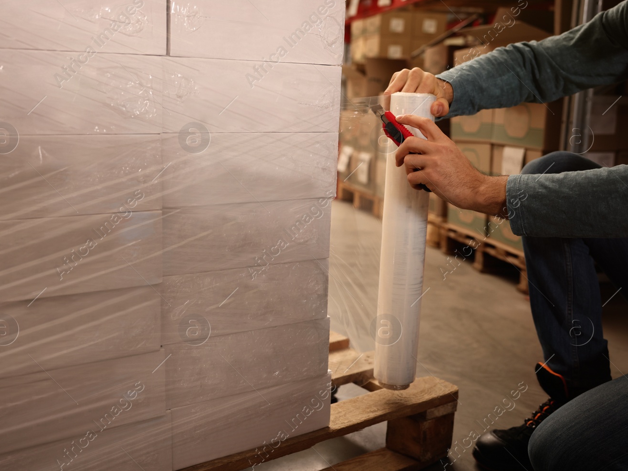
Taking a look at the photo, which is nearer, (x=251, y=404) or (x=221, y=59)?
(x=221, y=59)

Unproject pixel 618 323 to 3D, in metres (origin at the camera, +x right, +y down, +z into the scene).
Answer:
(1.57, 0.45, 3.02)

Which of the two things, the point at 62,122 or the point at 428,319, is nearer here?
the point at 62,122

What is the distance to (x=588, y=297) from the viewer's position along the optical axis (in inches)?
65.0

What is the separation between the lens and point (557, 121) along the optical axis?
127 inches

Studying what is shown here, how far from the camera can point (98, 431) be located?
3.84 feet

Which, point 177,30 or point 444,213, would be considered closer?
point 177,30

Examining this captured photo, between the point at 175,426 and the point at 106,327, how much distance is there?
0.30 m

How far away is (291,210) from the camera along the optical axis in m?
1.31

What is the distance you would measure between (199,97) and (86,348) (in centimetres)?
55

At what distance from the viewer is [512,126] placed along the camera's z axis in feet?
11.3

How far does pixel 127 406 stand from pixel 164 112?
0.61 meters

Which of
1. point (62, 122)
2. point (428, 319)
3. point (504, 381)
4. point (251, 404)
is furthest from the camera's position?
point (428, 319)

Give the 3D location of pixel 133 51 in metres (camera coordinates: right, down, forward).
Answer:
(-0.34, -0.34, 1.05)

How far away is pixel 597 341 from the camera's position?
1662 millimetres

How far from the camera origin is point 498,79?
169 cm

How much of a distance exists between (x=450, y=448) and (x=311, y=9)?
134 cm

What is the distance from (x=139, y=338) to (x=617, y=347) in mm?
2338

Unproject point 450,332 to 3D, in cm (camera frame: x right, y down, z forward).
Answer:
(66, 47, 280)

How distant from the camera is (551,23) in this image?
362 cm

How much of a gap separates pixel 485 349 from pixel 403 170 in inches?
57.0

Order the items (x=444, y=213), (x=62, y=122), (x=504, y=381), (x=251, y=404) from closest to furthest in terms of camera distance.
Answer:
1. (x=62, y=122)
2. (x=251, y=404)
3. (x=504, y=381)
4. (x=444, y=213)

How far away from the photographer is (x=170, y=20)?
1084 millimetres
